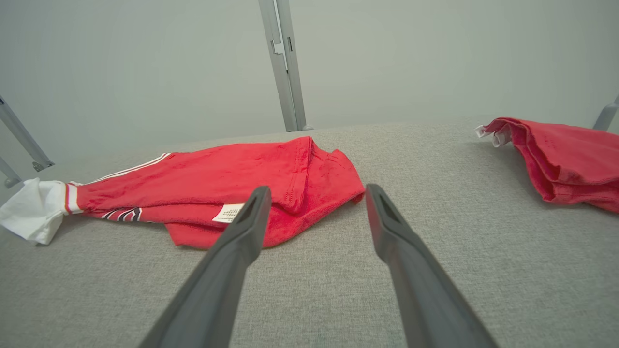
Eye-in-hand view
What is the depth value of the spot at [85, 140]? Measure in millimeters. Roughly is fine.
859
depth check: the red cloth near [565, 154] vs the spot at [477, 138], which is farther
spot at [477, 138]
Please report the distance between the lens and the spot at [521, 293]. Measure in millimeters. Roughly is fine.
166
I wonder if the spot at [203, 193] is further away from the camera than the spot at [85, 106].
no
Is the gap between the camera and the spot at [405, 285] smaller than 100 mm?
yes
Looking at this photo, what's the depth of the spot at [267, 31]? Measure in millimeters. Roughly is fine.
640
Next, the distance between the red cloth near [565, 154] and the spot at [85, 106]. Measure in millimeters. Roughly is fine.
1174
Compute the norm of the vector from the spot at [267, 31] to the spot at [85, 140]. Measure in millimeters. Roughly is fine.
800
